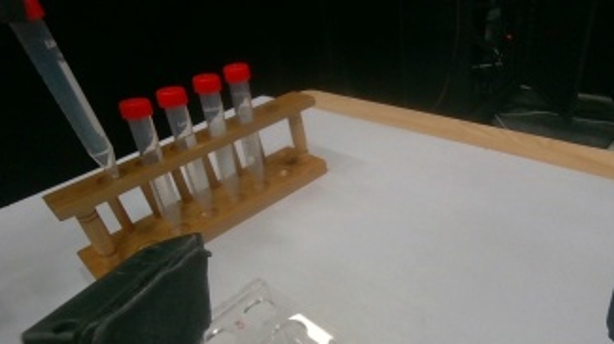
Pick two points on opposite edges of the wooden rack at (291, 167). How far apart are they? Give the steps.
Physical span: about 21.8 cm
Edge pixels: (85, 234), (305, 143)
Apparent span = sqrt((305 - 85)^2 + (234 - 143)^2) = 238 px
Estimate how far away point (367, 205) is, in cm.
39.7
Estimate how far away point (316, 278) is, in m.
0.324
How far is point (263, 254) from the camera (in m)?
0.355
